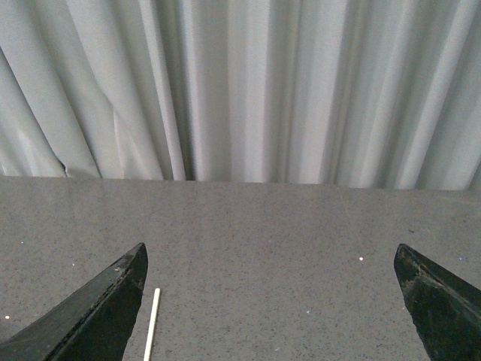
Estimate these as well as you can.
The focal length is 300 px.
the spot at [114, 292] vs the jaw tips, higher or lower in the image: lower
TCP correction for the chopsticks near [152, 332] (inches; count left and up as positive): +4.7, -11.0
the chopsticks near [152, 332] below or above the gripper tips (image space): below
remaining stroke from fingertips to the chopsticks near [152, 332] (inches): 6.1
